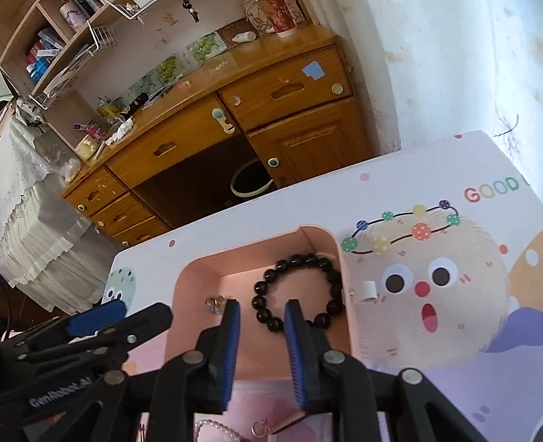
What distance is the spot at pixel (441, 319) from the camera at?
approximately 17.3 cm
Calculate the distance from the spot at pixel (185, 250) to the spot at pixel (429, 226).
approximately 31.4 cm
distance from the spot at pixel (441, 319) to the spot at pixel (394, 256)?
approximately 7.7 cm
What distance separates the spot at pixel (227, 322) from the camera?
approximately 9.5 cm
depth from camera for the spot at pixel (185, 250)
approximately 36.0 cm
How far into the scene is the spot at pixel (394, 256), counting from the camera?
approximately 22.7 cm
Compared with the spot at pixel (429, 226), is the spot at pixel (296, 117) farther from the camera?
yes
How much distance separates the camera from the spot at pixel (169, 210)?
approximately 105.8 cm
